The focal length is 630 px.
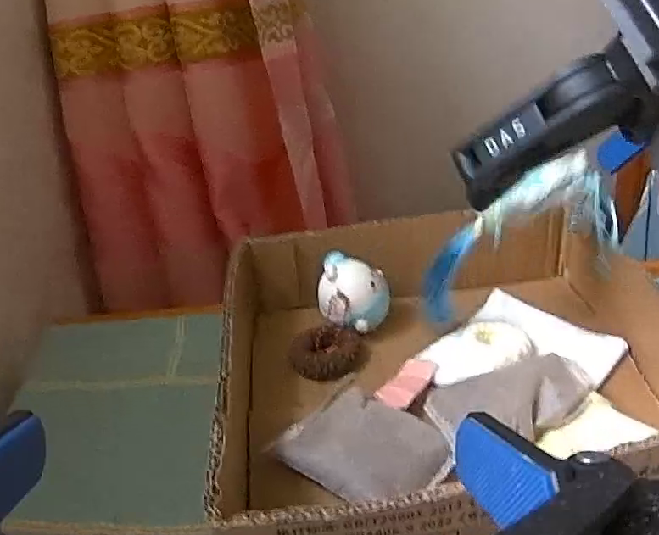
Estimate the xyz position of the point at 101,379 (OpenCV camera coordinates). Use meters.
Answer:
(-0.158, 0.079, 0.418)

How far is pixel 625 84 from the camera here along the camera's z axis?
0.703 ft

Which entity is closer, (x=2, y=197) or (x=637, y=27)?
(x=637, y=27)

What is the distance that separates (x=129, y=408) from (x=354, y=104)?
825mm

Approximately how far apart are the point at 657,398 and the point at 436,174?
2.902ft

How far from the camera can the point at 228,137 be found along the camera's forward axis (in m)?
0.692

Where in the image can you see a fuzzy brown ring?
(326, 353)

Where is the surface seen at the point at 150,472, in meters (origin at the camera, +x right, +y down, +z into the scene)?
(-0.101, 0.119, 0.341)

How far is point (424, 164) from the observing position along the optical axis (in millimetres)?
1174

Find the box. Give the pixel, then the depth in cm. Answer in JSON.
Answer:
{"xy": [232, 378], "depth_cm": 31.7}

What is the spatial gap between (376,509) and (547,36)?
108.5cm

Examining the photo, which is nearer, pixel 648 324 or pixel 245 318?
pixel 648 324

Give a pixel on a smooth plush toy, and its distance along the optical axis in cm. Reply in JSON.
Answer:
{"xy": [350, 292], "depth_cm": 40.3}

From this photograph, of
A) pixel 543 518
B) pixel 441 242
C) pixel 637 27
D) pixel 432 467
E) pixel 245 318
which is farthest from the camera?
pixel 441 242

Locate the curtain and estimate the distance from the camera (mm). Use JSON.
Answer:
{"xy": [174, 37], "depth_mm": 634}

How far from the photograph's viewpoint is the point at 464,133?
1.158 meters

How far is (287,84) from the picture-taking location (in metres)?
0.713

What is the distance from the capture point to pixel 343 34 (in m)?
1.042

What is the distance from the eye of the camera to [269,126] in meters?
0.715

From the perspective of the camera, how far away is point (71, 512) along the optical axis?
314 mm

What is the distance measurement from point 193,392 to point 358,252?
150mm
